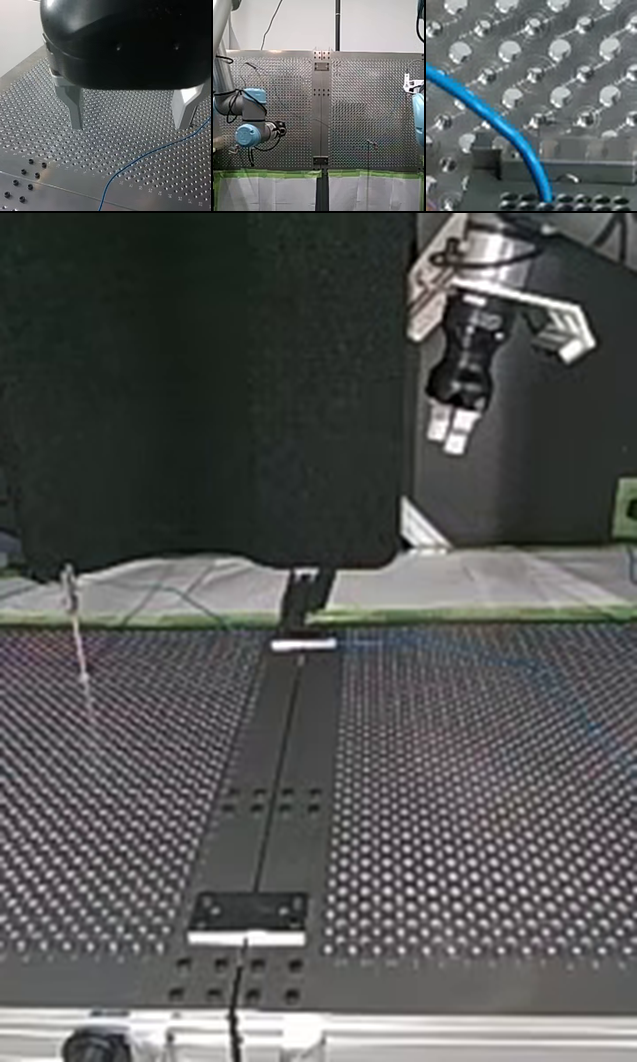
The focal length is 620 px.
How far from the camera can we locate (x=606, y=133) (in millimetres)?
254

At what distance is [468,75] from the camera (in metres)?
0.248

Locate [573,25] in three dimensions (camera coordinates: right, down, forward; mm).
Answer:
(16, -30, 238)

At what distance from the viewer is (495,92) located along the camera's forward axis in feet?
0.818

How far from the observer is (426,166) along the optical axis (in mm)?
263

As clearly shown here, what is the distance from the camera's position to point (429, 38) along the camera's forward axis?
0.796 feet

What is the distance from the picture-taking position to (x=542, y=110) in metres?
0.252

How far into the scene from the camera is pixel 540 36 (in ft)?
0.789

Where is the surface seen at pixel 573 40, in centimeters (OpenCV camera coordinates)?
(1.6, -2.5, 24.0)

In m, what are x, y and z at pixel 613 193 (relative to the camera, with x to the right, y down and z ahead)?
(0.018, 0.020, 0.138)

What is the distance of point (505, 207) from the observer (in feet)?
0.441

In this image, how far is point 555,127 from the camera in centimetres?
25.5
